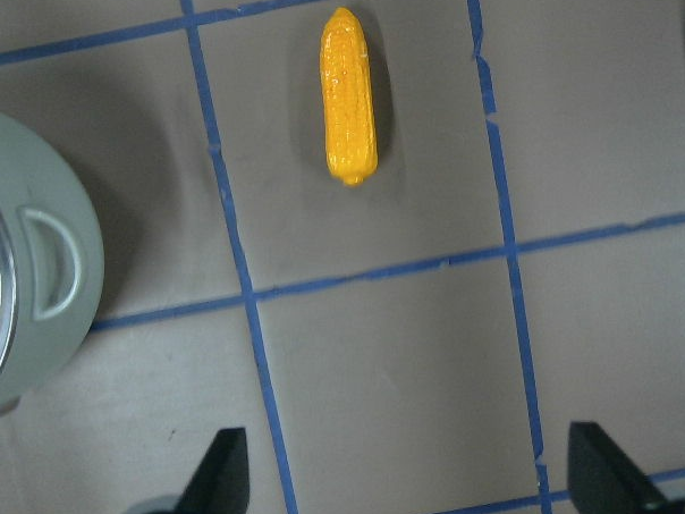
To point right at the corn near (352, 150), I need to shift 0.023 m to the left and 0.110 m up.
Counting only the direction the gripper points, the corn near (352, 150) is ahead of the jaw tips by 0.264 m.
